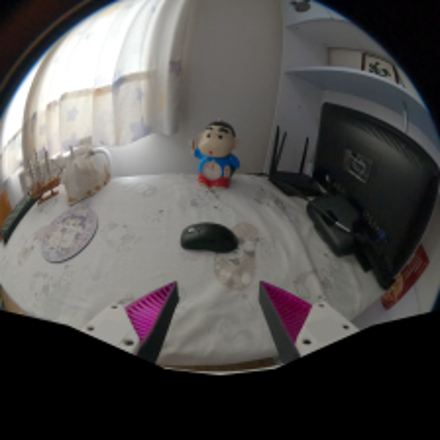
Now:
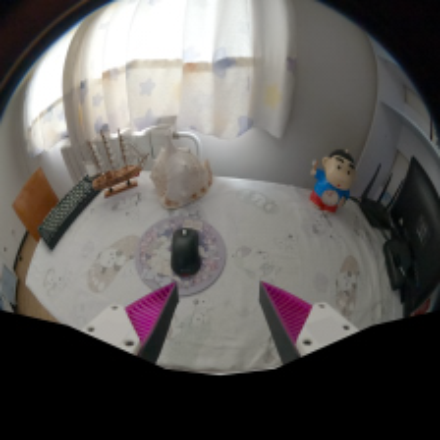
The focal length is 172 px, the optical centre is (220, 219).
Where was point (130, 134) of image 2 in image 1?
[61, 156]
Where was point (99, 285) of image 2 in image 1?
[22, 261]
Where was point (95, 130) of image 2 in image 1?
[40, 156]
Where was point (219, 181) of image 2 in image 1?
[114, 181]
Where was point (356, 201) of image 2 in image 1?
[263, 175]
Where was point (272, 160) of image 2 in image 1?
[175, 160]
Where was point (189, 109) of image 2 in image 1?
[97, 126]
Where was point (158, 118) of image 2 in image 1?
[80, 140]
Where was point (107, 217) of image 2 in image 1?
[35, 217]
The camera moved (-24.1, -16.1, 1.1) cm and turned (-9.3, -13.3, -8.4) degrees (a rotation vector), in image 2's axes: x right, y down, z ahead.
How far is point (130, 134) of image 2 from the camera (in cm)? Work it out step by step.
Match in image 1: (61, 156)
Lens distortion: too large to triangulate
Depth by eye: about 64.2 cm
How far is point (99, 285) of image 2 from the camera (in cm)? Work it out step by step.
Match in image 1: (22, 261)
Lens distortion: too large to triangulate
Depth by eye: about 31.2 cm
